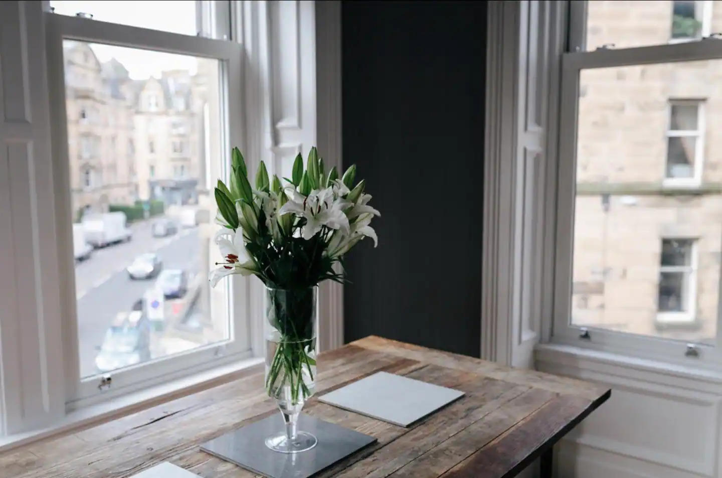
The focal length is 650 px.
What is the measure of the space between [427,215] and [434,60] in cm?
59

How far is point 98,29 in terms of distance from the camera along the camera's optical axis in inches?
76.3

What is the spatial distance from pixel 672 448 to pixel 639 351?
346 mm

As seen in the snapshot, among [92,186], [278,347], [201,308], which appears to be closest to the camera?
[278,347]

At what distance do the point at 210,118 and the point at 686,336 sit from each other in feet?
6.06

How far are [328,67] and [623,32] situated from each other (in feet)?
3.54

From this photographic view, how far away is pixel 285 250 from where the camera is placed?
4.17 feet

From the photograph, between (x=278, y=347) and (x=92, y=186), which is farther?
(x=92, y=186)

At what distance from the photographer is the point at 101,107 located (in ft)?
6.56

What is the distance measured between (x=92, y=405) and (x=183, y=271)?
524 millimetres

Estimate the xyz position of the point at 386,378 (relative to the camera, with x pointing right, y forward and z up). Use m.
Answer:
(0.07, 1.79, -0.38)

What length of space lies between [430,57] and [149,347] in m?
1.47

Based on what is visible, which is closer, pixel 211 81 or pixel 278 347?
pixel 278 347

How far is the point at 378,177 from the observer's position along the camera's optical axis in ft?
8.60

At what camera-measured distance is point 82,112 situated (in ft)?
6.40

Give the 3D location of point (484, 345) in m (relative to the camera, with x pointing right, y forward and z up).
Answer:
(0.47, 2.48, -0.41)

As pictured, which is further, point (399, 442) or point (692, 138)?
point (692, 138)

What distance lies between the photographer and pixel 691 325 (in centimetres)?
229

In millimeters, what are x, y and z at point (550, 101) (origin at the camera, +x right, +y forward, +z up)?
(723, 2490, 525)

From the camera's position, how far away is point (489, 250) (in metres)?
2.44

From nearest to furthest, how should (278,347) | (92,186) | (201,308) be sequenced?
(278,347), (92,186), (201,308)

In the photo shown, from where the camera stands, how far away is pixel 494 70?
2.35m

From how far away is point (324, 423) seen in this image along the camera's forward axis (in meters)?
1.51
